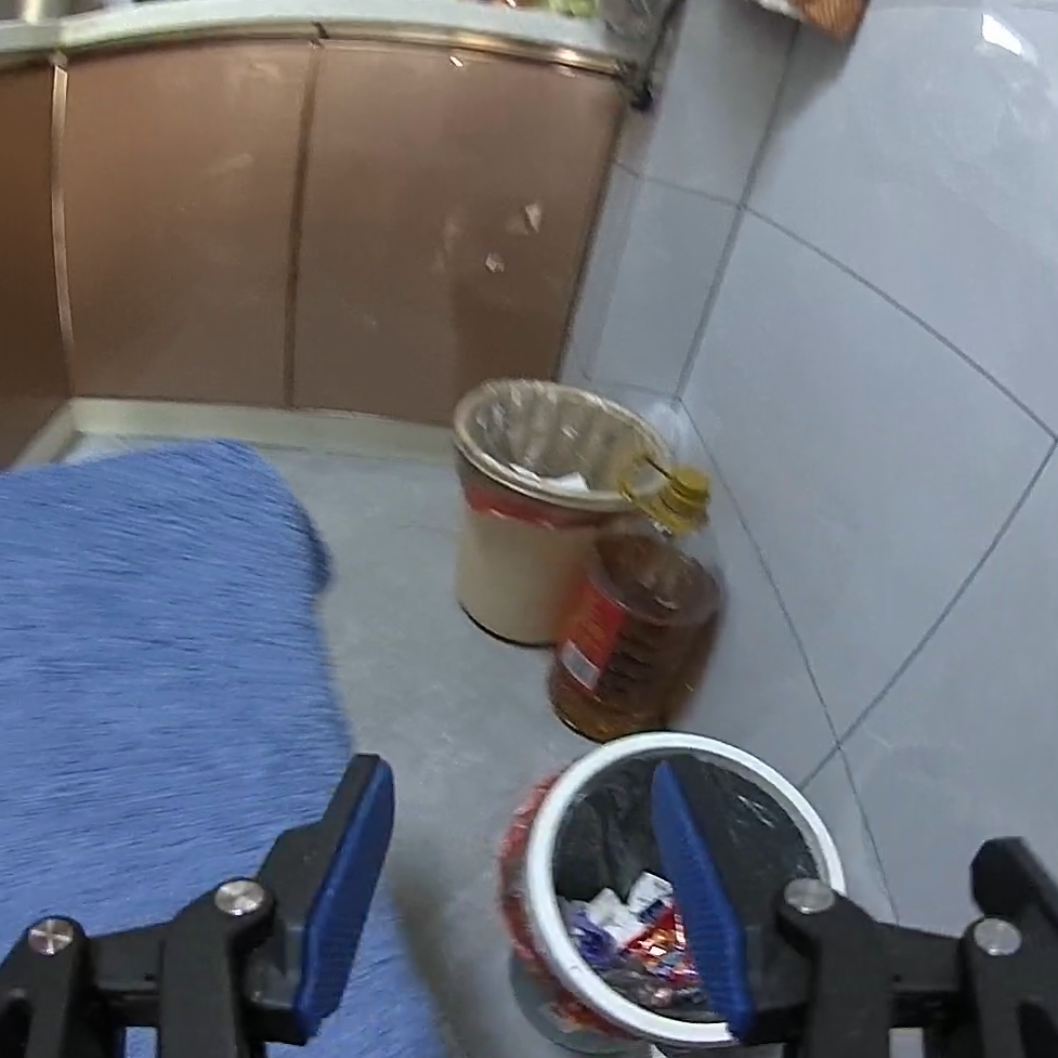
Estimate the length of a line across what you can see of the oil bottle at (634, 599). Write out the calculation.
Real size ≈ 15.4 cm
Edges: (584, 580), (713, 630)
Size in the image = √((713 - 584)² + (630 - 580)²) = 138 px
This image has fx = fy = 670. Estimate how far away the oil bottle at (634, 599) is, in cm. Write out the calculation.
Depth = focal length · real size / size in the image = 670 · 15.4 / 138 = 74.8 cm
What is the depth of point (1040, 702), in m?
0.30
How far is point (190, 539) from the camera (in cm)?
28.4
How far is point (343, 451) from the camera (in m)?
1.15
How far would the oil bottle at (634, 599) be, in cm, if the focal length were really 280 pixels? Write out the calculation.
Depth = focal length · real size / size in the image = 280 · 15.4 / 138 = 31.2 cm
